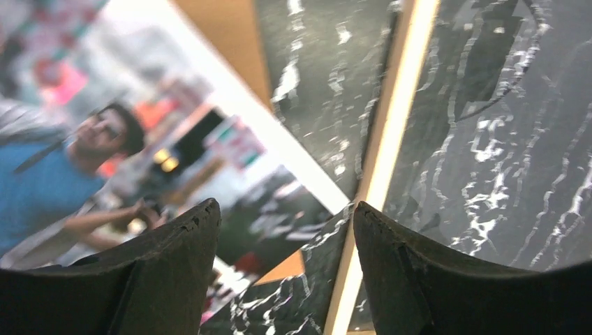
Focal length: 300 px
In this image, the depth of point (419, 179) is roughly 27.2 centimetres.
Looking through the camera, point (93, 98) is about 20.8 centimetres away.
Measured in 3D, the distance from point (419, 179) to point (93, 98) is 26.8 centimetres.
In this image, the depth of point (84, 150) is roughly 22.0 centimetres.
